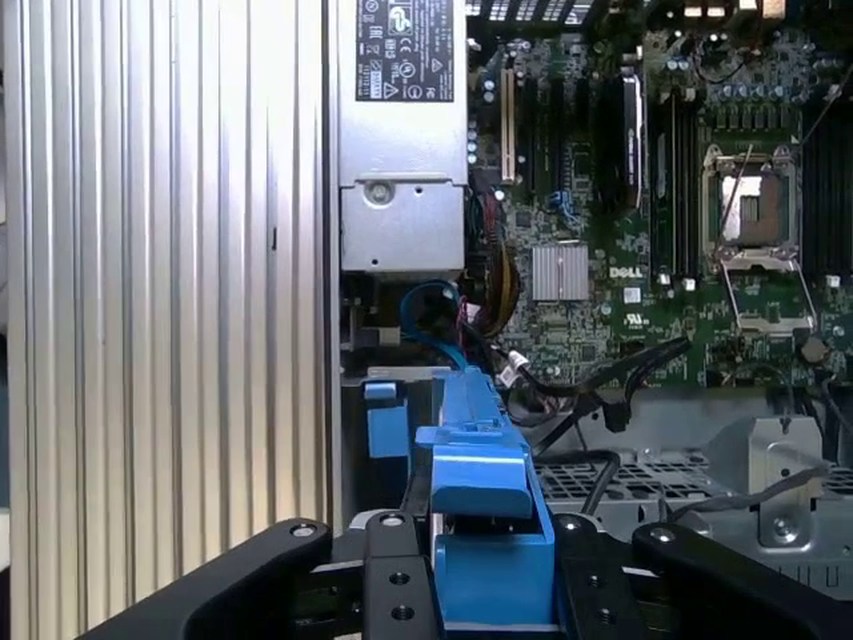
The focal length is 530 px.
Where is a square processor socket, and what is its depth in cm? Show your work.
Location: (763, 219)
Opposite edges: (751, 153), (751, 247)
Span in the image = 247 − 153 = 94 px
True span ≈ 7.4 cm
Depth = focal length × true span / span in the image = 530 × 7.4 / 94 = 41.7 cm
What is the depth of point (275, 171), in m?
0.433
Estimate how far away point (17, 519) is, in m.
0.429
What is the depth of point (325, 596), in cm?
10.1
